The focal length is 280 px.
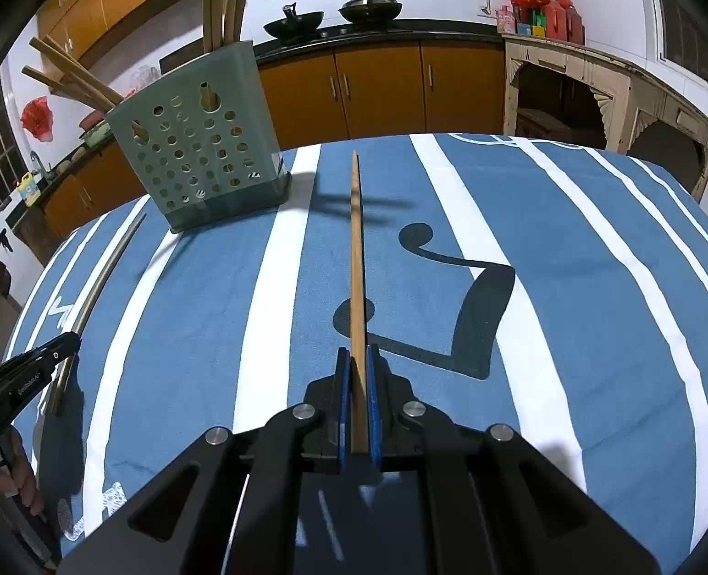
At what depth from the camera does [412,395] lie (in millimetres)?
85

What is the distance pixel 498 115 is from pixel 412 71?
0.489 m

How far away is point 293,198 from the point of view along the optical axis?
0.235 meters

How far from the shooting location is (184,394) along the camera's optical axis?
0.423ft

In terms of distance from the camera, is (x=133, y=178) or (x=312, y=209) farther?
(x=133, y=178)

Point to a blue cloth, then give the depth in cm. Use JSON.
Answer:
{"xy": [589, 262], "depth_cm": 14.5}

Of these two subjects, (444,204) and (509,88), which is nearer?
(444,204)

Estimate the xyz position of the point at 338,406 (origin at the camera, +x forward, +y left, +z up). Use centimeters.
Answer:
(7.7, 0.5, -3.5)

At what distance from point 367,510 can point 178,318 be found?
0.534ft

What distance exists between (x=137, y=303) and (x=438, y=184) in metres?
0.271

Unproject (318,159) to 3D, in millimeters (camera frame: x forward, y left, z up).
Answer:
(280, 39, 137)

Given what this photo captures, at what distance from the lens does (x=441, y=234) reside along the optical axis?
180mm

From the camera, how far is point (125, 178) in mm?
1243

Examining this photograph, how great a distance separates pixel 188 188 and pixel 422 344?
0.224 meters

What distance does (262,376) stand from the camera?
13.3 cm

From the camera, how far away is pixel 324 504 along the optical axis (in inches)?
3.55

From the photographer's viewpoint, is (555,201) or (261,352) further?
(555,201)

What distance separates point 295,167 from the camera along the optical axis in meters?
0.276
